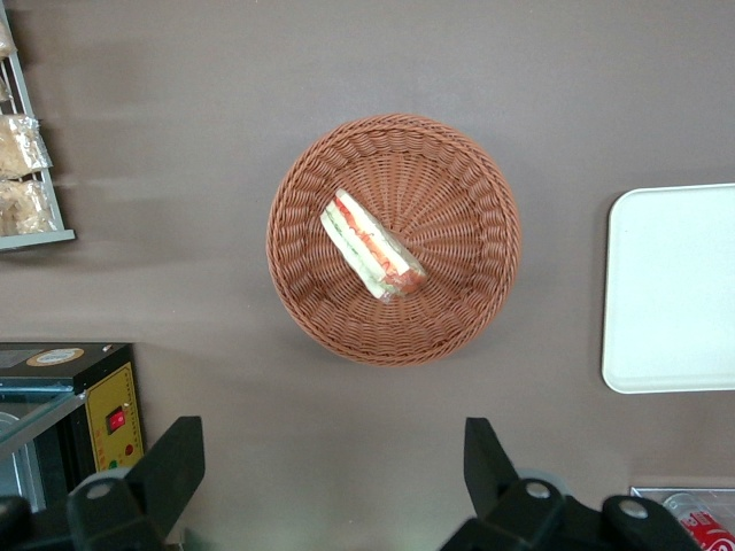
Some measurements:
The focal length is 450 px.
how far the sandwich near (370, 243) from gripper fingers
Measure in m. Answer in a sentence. The distance separating the sandwich near (370, 243) from the fingertips is 0.324 m.
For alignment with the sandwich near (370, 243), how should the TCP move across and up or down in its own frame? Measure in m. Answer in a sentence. The in-plane displacement from the gripper axis to the sandwich near (370, 243) amounts to 0.014 m right and 0.040 m up.
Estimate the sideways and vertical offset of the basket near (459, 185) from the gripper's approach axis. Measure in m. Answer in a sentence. To center the basket near (459, 185) on the tool axis, the gripper moves 0.122 m right and 0.104 m up.
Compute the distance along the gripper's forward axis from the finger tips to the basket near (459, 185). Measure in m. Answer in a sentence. For the fingertips to be even with the basket near (459, 185), the arm must advance 0.394 m.
